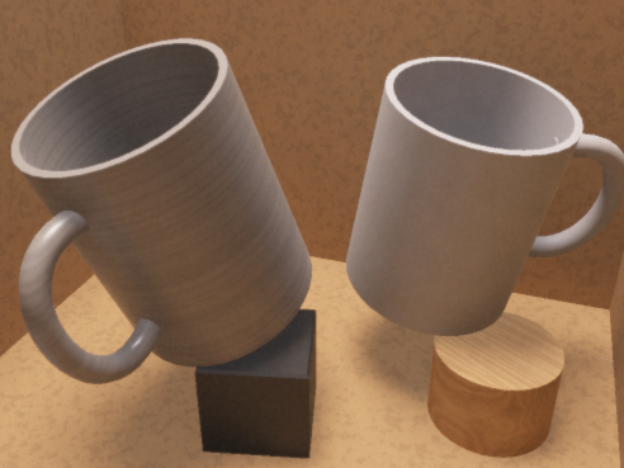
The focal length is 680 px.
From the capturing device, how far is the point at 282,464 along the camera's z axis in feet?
0.938

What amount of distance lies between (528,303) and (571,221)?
2.10 inches

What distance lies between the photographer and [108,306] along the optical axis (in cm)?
38.3

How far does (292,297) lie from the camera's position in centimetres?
27.2

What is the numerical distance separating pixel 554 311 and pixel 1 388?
0.289m

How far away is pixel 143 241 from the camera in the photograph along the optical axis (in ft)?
0.735

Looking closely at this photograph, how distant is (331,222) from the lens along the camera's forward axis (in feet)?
1.357

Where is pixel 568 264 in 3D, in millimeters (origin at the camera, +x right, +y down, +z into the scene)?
(140, 16, 376)

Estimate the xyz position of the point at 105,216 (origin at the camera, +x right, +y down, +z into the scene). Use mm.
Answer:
(-66, -6, 217)

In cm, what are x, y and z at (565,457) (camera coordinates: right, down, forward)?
(10.5, 9.3, 29.1)

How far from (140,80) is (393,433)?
18.5 centimetres

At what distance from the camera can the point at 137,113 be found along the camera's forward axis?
0.279 meters

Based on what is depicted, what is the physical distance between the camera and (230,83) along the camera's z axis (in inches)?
8.95

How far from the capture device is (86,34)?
0.366 m

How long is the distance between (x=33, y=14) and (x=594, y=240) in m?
0.309

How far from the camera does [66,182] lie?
20.8 centimetres

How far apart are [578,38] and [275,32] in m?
0.154
